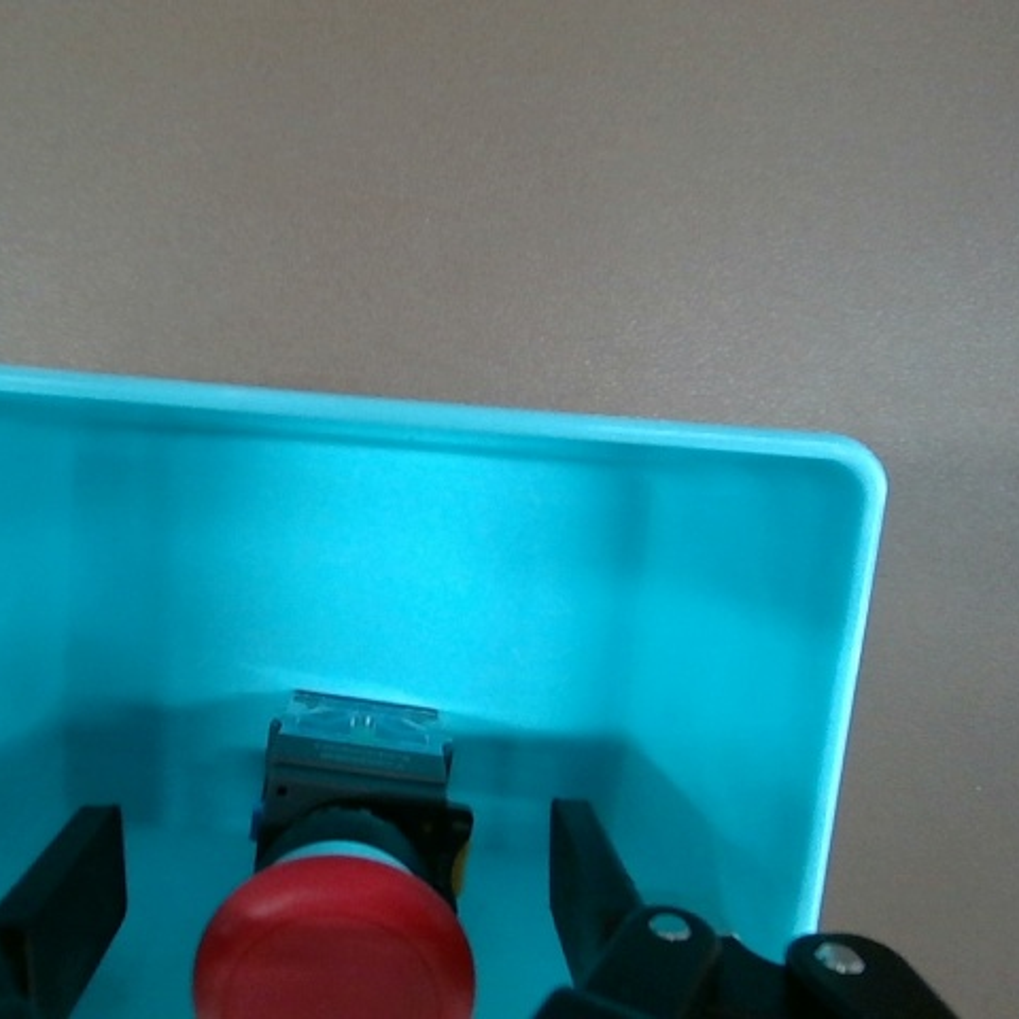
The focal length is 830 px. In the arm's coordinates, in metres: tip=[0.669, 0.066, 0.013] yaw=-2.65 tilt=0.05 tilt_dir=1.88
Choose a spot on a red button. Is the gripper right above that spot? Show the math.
Red button: pixel (330, 935)
Going straight down, the gripper lands at: (345, 782)
Offset right in the picture ≈ 0.004 m
Offset up in the picture ≈ 0.017 m, ignoring height (the point only appears below the landing spot because of the viewpoint)
Picture right, in the arm's axes = (cos(yaw), sin(yaw)) = (cos(-2.65), sin(-2.65)) = (-0.882, -0.472)
Picture up, in the arm's axes = (-sin(yaw), cos(yaw)) = (0.472, -0.882)
Move = offset right * picture right + offset up * picture up = 0.004 * (-0.882, -0.472) + 0.017 * (0.472, -0.882) = (0.004, -0.017) m
New position = tip + move = (0.669, 0.066) + (0.004, -0.017) = (0.673, 0.049) m
Distance to move = sqrt(0.004^2 + (-0.017)^2) = 0.017 m
Lined up (within 0.02 m)? 0.017 < 0.02, so yes
